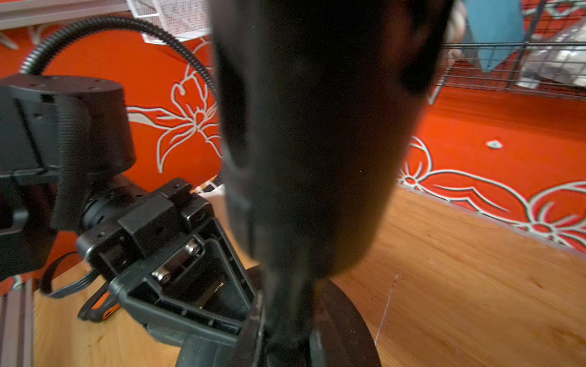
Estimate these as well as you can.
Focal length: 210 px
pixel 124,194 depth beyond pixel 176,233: 29 millimetres
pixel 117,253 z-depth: 128 millimetres
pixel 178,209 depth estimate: 147 millimetres
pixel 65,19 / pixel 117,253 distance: 502 millimetres
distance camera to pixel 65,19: 371 millimetres
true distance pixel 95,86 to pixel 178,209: 103 millimetres
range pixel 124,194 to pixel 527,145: 580 millimetres
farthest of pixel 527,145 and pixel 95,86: Pixel 527,145
